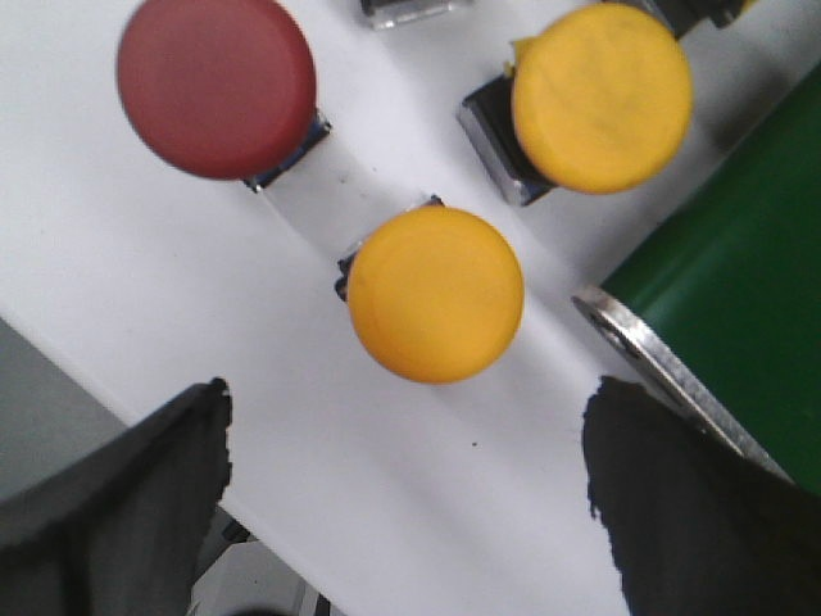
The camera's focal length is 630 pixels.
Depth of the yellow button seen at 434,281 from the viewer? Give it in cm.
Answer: Roughly 13.3 cm.
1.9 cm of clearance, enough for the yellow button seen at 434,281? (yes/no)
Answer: No.
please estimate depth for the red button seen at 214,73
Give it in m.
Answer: Roughly 0.123 m.
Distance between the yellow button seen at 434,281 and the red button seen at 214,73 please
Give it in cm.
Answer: Roughly 6.0 cm.
